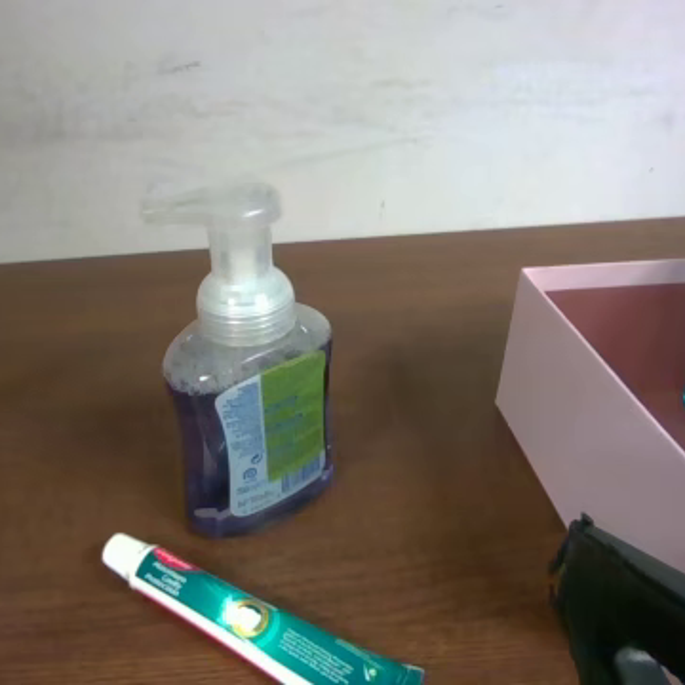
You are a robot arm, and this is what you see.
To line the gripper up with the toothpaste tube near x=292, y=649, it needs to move 1 centimeter right.
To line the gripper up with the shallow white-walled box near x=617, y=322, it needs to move 20 centimeters right.
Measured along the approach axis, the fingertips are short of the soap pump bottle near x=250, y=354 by 16 centimeters.
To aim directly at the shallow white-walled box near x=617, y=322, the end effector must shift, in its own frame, down.
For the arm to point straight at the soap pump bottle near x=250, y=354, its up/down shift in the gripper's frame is 4 centimeters down.
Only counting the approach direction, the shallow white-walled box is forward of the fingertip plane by 25 centimeters.
